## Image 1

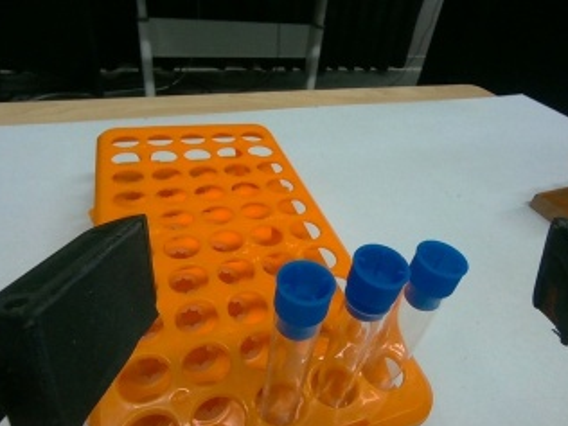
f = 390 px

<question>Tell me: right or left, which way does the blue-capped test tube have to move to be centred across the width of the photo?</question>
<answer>left</answer>
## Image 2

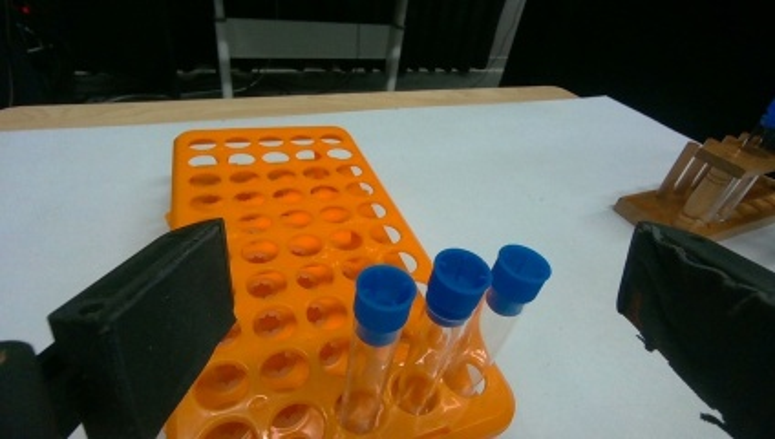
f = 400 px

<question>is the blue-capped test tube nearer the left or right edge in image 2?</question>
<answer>right</answer>
